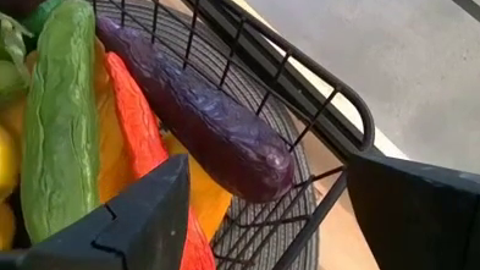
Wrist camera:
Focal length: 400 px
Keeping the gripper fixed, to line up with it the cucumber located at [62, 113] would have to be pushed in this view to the right.
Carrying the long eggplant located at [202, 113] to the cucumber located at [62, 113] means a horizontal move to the left in the frame.
